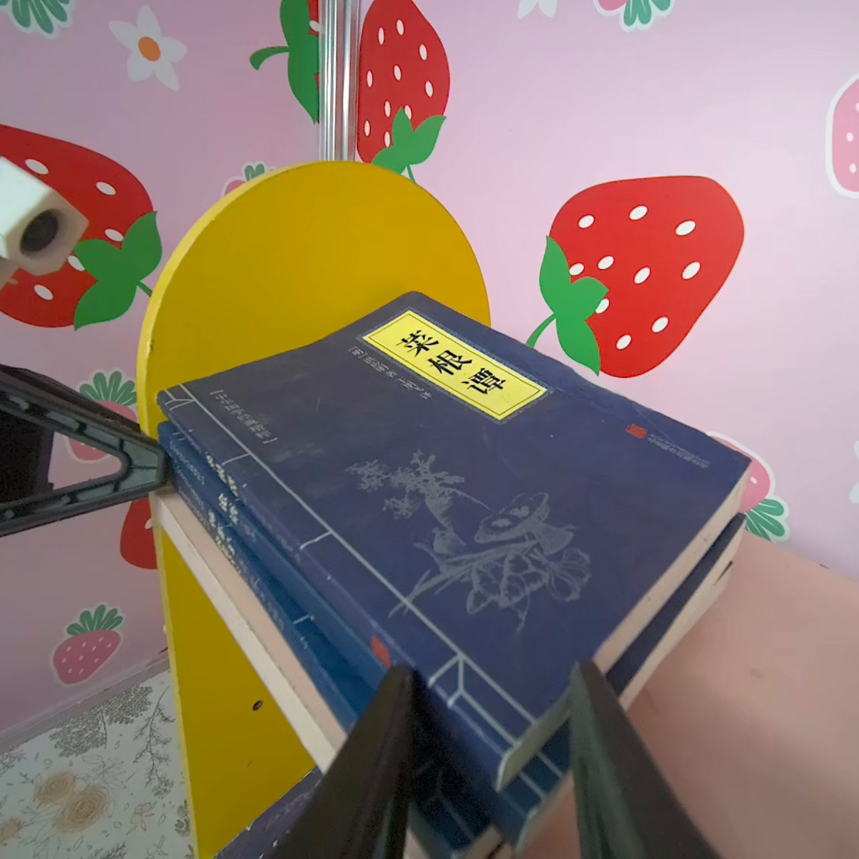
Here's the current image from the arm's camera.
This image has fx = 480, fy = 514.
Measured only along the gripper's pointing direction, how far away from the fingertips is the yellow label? Close to 5.3 in.
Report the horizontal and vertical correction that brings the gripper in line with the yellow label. It needs 0.7 in to the left and 0.6 in up.
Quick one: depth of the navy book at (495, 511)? I'd say 5.4 in.
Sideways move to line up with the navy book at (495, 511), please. That's 0.1 in to the right.
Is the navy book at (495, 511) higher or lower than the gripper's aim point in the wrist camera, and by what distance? Should be 0.2 in up.
